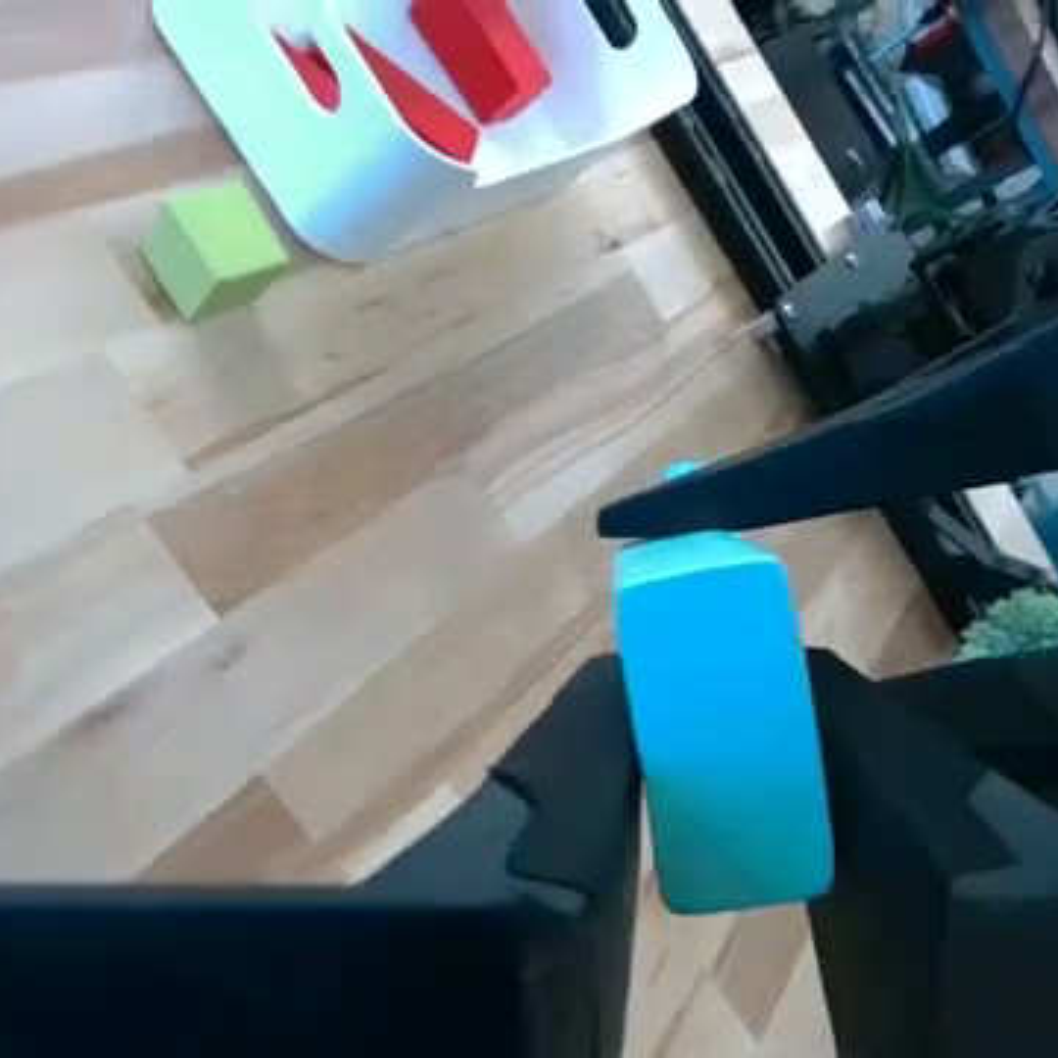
Q: Exceeds 7 cm in width: the yellow-green block at pixel (216,251)? Reply YES or NO.
A: NO
Q: Could you check which is nearer to the camera, the teal block at pixel (712,648) or the yellow-green block at pixel (216,251)? Reply in plain English.
A: Between the yellow-green block at pixel (216,251) and the teal block at pixel (712,648), the nearer to the camera turns out to be the teal block.
